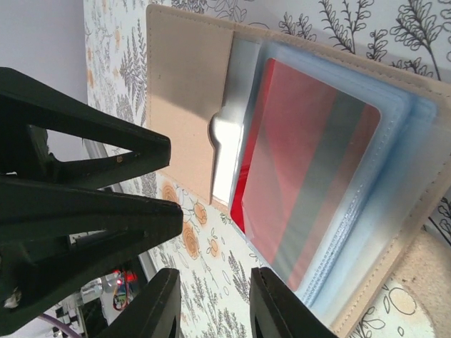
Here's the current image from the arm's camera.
Would the red credit card located at (313, 126) be on the right or left hand side of a person facing the camera head-on?
=> left
Would a gripper entering from the right border of the photo reach the red credit card located at (313, 126) sooner than one entering from the left border?
=> yes
